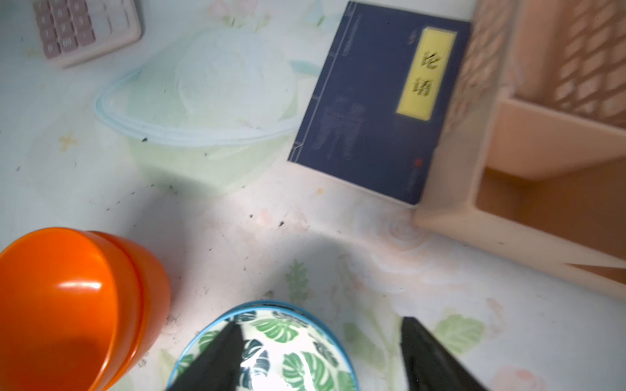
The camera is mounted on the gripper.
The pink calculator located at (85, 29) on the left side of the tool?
Yes.
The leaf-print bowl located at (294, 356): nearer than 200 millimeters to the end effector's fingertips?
Yes.
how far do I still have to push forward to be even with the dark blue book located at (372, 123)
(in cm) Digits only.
17.3
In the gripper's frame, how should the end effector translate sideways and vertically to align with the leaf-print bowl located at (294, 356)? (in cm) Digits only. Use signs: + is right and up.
(-1.9, -10.4)
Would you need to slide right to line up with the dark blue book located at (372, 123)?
Yes.
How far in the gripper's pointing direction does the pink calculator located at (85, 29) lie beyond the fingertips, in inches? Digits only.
10.0
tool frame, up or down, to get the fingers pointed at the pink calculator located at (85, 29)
up
